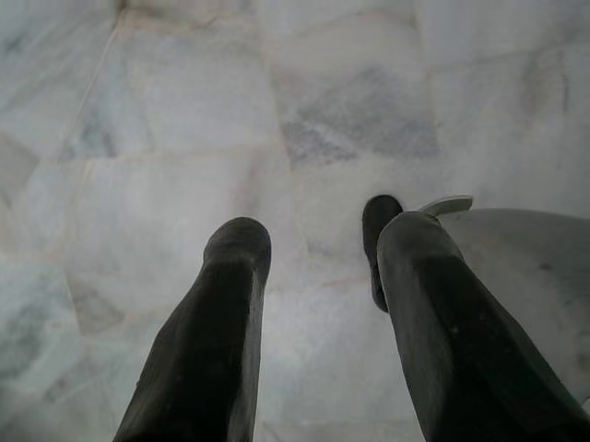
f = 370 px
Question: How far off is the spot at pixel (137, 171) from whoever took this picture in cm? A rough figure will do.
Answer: 63 cm

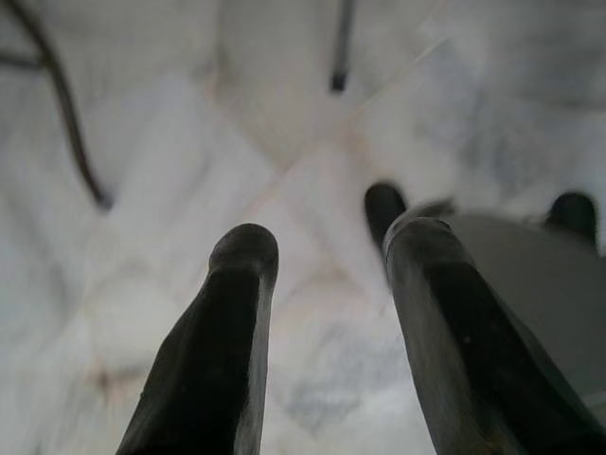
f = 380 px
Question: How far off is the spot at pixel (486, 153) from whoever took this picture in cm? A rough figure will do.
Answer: 58 cm

